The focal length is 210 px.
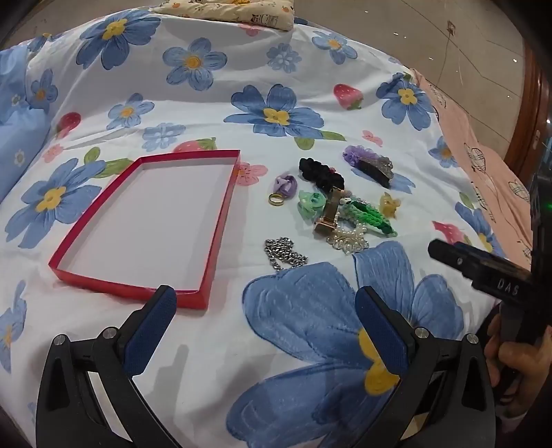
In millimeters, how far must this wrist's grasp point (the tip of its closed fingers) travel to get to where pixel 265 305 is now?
44

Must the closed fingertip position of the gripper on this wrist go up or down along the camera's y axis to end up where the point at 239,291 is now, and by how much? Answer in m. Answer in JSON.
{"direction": "down", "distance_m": 0.022}

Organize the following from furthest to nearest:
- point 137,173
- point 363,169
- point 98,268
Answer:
1. point 363,169
2. point 137,173
3. point 98,268

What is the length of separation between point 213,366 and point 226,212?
0.18m

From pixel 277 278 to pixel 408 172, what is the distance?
50.1 centimetres

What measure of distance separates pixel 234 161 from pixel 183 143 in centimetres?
15.4

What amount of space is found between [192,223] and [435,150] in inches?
29.99

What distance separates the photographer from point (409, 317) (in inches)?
6.73

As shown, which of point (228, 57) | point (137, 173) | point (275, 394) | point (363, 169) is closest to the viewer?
point (275, 394)

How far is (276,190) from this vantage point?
311 millimetres

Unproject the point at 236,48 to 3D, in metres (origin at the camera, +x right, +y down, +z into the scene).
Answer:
(-0.086, -0.519, 0.455)

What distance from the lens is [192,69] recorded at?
0.45 metres

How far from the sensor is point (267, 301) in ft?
0.55

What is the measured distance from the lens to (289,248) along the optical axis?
23.7cm

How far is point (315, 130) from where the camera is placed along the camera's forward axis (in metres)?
0.54

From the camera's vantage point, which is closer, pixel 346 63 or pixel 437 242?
pixel 437 242

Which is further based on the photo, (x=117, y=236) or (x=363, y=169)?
(x=363, y=169)

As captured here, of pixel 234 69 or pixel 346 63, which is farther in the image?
pixel 346 63

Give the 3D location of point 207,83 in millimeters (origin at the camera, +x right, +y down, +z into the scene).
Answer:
(-166, -404, 483)

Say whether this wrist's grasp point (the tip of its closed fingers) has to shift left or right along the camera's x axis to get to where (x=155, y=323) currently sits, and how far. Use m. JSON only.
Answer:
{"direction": "left", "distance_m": 0.050}

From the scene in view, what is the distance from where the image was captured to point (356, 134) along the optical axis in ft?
1.89

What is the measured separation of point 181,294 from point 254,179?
0.772 feet

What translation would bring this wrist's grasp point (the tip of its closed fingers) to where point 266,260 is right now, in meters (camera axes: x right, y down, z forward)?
(0.001, 0.001, 0.092)

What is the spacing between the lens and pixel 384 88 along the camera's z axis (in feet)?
1.89

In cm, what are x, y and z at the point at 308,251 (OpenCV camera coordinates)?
(4.9, 2.8, 24.0)

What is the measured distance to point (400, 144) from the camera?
0.58 metres

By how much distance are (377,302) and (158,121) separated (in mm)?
591
